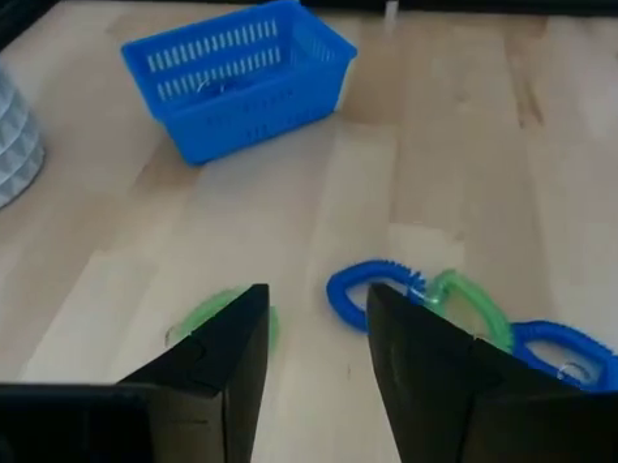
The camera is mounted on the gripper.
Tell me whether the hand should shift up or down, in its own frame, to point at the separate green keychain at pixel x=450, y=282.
down

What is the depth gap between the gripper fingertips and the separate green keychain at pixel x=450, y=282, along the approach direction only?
11.8 cm

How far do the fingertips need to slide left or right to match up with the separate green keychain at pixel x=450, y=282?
right by 8.5 cm

